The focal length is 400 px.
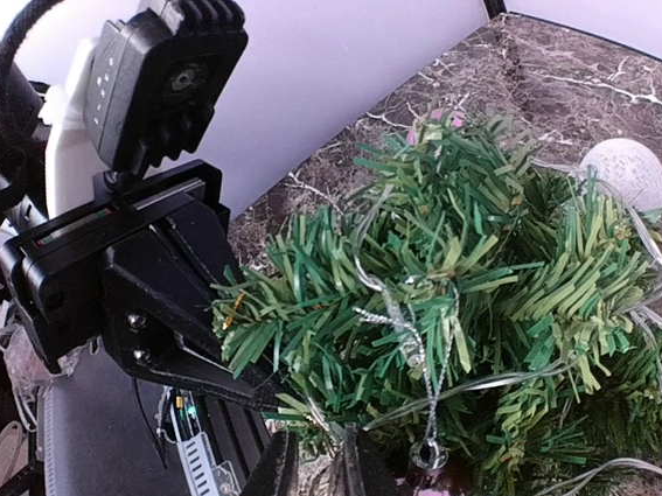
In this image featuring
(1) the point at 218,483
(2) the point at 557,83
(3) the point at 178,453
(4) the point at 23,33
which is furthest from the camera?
(2) the point at 557,83

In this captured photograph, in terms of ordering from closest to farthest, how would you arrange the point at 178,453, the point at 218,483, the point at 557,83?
the point at 218,483 → the point at 178,453 → the point at 557,83

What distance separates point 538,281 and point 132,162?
114mm

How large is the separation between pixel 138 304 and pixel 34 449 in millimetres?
803

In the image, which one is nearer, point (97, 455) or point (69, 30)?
point (69, 30)

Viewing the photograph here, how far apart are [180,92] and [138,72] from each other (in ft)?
0.062

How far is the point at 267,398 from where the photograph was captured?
12.5 cm

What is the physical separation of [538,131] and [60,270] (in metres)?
0.503

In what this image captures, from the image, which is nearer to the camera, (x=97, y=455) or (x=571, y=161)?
(x=571, y=161)

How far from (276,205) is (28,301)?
0.505 metres

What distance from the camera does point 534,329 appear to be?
84 mm

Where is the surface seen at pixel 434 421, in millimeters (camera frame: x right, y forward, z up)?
(24, 85, -40)

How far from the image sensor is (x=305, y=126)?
0.650 meters

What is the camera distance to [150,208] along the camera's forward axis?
0.443ft

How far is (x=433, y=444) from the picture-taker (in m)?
0.083

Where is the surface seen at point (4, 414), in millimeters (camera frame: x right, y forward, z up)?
(-1163, 1007, -605)

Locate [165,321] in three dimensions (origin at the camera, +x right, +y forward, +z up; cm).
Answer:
(-5.2, 11.7, -2.3)

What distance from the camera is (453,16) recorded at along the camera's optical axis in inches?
25.36

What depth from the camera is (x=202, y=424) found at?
437 millimetres

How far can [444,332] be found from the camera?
8.1 centimetres

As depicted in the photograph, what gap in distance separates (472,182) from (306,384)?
7.5 centimetres

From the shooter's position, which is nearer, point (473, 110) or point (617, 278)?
point (617, 278)

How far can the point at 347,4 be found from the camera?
55.1 centimetres
